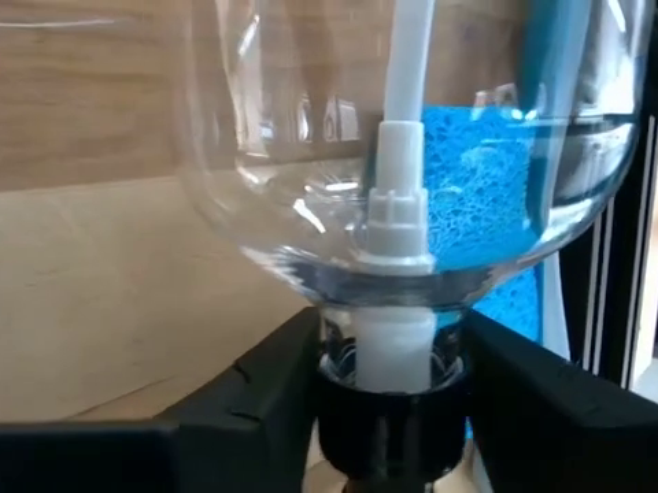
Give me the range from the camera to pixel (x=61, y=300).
10.4 centimetres.

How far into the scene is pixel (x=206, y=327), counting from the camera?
12.6 centimetres.

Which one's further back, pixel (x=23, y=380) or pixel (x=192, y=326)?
Pixel (x=192, y=326).

